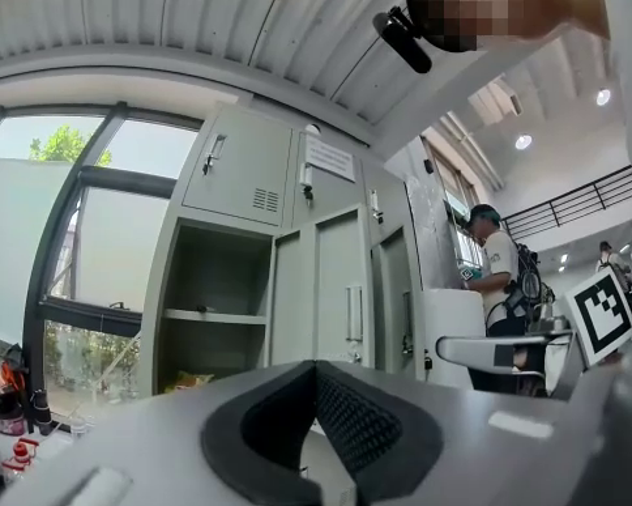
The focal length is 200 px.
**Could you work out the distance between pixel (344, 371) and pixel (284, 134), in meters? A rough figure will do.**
roughly 0.74 meters

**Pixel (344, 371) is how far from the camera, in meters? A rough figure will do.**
About 0.09 meters from the camera.

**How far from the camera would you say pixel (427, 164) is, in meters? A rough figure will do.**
I'd say 2.44 meters.

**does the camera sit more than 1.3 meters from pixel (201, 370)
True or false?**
False

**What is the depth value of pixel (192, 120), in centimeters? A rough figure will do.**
I'd estimate 127 centimeters.

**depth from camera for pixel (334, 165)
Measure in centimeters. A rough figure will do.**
About 71 centimeters from the camera.

